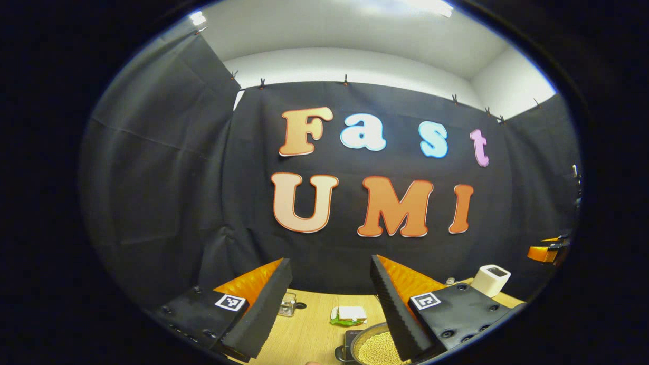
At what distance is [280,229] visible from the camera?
676 millimetres

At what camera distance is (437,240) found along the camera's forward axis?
605 mm

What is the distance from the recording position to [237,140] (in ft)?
2.33

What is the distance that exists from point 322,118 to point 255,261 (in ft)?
2.71

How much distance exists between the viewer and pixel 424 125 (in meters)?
0.64

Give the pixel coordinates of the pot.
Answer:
(377, 351)

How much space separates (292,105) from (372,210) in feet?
2.04

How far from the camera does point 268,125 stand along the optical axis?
688 mm

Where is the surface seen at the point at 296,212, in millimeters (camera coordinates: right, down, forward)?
(-113, 140, 668)

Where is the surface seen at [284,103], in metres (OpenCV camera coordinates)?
(-0.189, -0.418, 0.695)

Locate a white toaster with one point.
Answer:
(491, 280)

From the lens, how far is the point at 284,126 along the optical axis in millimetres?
686

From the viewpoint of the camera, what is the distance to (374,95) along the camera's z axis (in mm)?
671

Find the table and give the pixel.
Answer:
(311, 329)

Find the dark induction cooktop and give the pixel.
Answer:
(349, 334)

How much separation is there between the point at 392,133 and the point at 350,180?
297mm

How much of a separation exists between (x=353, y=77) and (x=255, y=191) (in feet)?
2.68

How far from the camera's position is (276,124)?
0.69m
